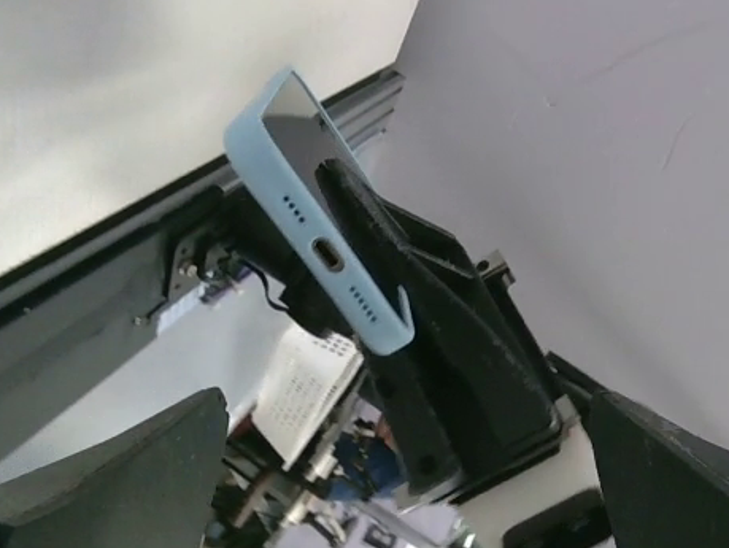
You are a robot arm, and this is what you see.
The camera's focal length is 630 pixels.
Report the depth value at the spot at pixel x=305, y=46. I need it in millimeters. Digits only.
501

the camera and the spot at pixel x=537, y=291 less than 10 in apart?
No.

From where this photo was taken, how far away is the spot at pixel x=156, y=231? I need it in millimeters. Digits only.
452

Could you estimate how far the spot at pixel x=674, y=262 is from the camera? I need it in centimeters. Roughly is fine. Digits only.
71

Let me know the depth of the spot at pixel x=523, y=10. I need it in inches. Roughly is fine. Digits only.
26

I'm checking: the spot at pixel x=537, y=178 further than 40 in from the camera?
No.

